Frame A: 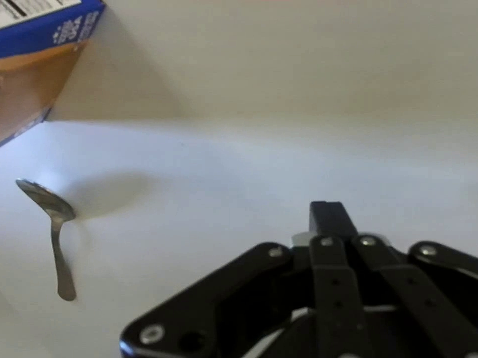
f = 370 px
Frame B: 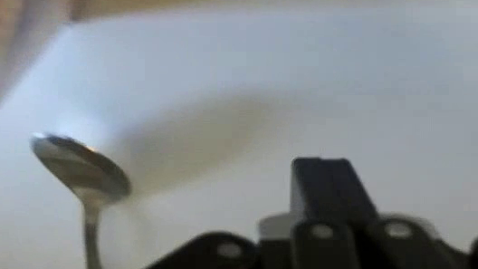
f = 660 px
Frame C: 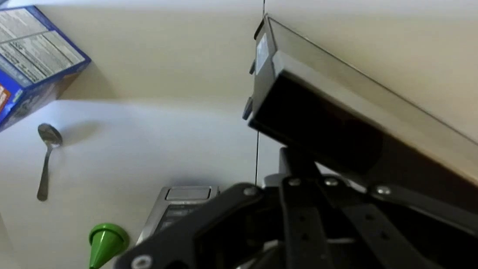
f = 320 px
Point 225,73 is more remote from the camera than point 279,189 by 0.311 m.
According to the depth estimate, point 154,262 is 0.087 m from the camera.
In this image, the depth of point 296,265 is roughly 0.077 m.
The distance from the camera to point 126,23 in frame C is 0.416 m.
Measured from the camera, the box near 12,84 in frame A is 0.156 m away.
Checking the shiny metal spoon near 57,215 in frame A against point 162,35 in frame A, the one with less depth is point 162,35 in frame A.
